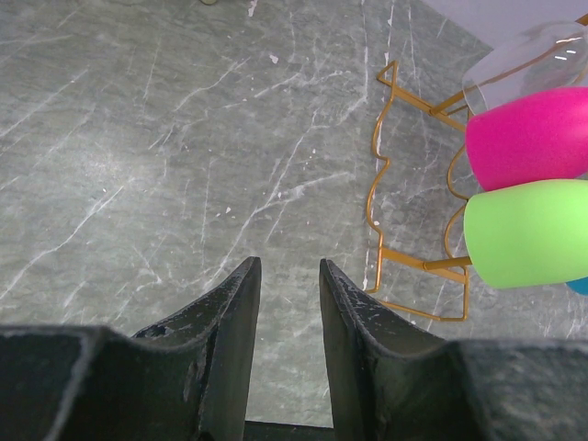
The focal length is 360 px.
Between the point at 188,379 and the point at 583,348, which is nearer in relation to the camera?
the point at 583,348

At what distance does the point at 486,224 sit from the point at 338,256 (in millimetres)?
205

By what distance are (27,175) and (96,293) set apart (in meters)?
0.126

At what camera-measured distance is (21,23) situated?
0.352m

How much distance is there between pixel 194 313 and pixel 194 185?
12.65 inches

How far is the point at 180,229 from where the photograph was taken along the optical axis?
14.78 inches

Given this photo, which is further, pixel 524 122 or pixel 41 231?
pixel 41 231

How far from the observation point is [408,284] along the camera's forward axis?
0.488m

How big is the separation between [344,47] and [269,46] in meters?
0.128

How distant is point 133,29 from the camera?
400 millimetres

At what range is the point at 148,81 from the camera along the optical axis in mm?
395

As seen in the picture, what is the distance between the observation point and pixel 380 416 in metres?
0.062

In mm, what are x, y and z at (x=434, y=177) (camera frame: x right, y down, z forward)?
(220, -71, 557)

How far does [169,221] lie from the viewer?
1.221 feet

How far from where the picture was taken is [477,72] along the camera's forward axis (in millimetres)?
359

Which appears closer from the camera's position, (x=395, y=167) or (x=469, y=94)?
(x=469, y=94)

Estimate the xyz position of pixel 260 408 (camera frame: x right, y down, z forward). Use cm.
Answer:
(-3.4, 19.2, 37.0)

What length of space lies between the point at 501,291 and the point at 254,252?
414 millimetres

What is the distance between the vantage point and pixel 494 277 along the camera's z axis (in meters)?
0.277

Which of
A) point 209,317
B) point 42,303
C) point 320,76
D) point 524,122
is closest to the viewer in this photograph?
point 209,317

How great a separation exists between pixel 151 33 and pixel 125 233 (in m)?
0.236

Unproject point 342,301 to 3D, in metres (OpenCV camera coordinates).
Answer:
(0.014, 0.022, 0.102)

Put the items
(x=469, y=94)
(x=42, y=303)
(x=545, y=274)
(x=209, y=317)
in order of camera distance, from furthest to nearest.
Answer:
(x=469, y=94)
(x=42, y=303)
(x=545, y=274)
(x=209, y=317)
